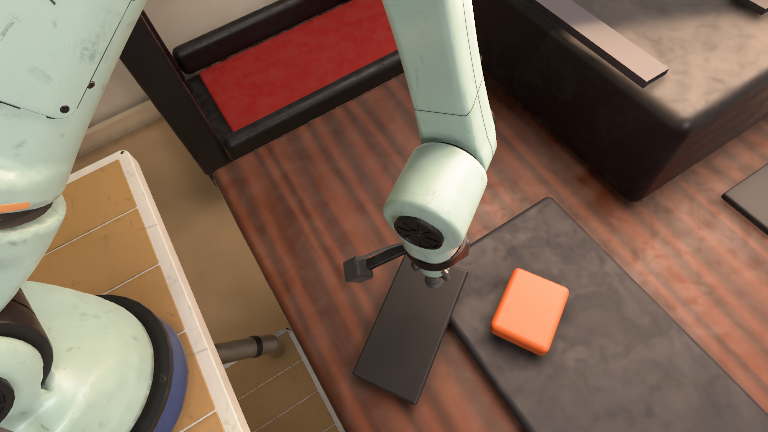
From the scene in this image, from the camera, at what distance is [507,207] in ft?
2.511

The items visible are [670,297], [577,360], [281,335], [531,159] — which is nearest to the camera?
[577,360]

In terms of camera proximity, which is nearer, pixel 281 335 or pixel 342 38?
pixel 281 335

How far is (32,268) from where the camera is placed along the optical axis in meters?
0.261

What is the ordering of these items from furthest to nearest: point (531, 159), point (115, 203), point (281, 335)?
point (281, 335), point (531, 159), point (115, 203)

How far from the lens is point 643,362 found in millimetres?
607

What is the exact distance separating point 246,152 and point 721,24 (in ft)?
4.218

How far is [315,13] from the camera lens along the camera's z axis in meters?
1.912

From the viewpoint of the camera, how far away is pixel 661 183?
2.357 feet

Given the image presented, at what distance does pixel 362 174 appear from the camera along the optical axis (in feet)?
2.709

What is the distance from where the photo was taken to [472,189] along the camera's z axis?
0.410 meters

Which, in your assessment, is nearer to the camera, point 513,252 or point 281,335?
point 513,252

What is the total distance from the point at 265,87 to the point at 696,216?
4.763ft

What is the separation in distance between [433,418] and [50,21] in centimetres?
58.6

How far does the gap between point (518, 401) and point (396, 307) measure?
0.203 meters

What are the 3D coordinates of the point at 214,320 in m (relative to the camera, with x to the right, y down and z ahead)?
(-0.550, 0.339, 1.500)

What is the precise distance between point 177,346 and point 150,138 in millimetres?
1734

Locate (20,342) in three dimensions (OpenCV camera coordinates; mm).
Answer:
(-214, 75, 273)

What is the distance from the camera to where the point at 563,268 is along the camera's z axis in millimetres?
681

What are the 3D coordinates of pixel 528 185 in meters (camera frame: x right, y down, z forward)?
(0.245, -0.052, 0.783)

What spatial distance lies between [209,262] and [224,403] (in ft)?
4.151

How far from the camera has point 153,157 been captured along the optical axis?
6.143ft

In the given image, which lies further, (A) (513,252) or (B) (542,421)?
(A) (513,252)
